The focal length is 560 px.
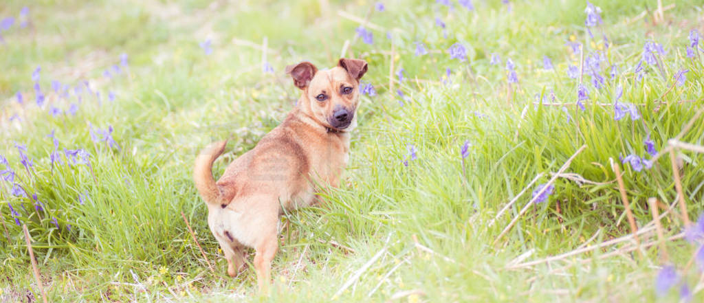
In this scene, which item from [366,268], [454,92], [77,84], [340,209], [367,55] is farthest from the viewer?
[77,84]

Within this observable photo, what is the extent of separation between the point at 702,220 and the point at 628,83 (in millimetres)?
1731

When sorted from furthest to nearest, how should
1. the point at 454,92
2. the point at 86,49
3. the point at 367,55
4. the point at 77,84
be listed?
1. the point at 86,49
2. the point at 77,84
3. the point at 367,55
4. the point at 454,92

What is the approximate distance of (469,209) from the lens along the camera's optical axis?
3.01 m

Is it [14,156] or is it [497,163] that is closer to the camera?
[497,163]

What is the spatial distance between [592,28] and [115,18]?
735 centimetres

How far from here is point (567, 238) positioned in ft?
9.41

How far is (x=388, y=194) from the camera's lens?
11.1 ft

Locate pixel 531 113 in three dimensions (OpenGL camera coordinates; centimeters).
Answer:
(102, 22, -320)

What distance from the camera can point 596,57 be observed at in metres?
3.65

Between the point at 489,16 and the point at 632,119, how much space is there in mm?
3456

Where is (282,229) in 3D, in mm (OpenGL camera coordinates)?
(-462, -519, -3729)

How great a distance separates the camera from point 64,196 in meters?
3.85

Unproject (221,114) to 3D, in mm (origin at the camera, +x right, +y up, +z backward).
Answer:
(-1225, 347, -5266)

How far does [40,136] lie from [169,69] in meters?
2.23

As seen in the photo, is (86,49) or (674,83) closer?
(674,83)

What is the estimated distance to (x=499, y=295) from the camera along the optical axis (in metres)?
2.40

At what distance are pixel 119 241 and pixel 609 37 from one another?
416 cm

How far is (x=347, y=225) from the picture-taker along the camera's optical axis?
133 inches

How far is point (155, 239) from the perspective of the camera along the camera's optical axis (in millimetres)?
3641

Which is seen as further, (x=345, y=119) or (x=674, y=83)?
(x=345, y=119)

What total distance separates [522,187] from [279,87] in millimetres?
3078

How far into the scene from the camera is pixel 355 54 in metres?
5.66
